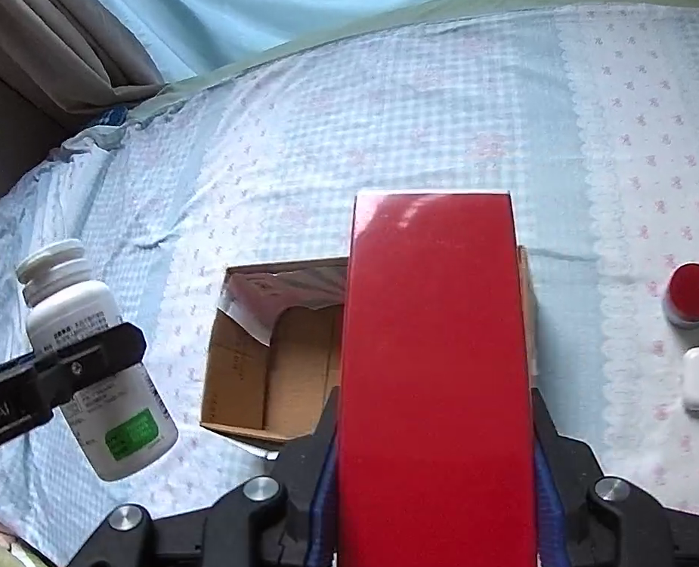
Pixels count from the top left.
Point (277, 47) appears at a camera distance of 0.804m.
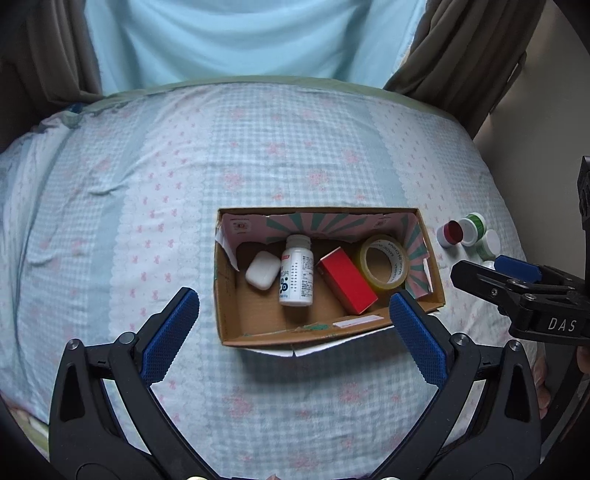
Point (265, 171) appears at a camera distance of 0.424m.
